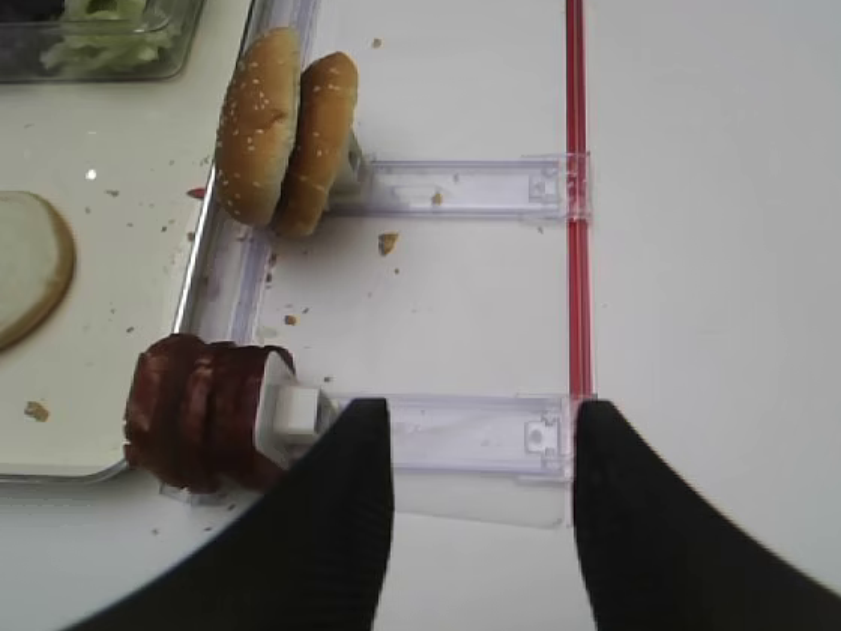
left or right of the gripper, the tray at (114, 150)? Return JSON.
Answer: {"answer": "left"}
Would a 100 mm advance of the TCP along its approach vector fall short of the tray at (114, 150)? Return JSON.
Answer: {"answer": true}
